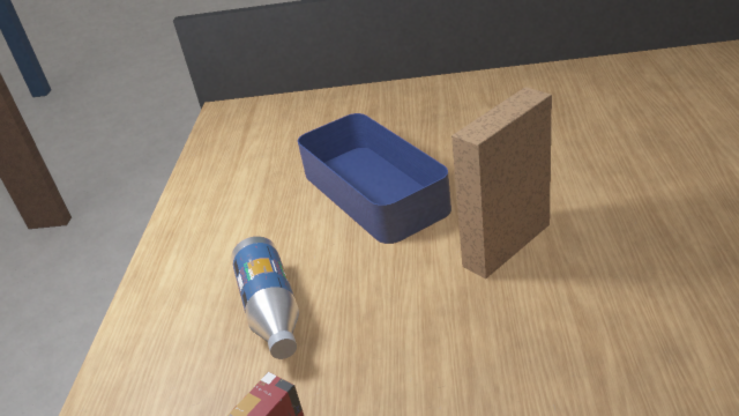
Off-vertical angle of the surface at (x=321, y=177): 0 degrees
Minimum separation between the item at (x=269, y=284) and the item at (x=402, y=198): 5.0 in
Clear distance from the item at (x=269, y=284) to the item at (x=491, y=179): 8.3 in
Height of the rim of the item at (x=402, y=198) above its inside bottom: 2.5 in
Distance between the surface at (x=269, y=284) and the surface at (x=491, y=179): 11.1 in
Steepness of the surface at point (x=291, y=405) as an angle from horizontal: 90 degrees
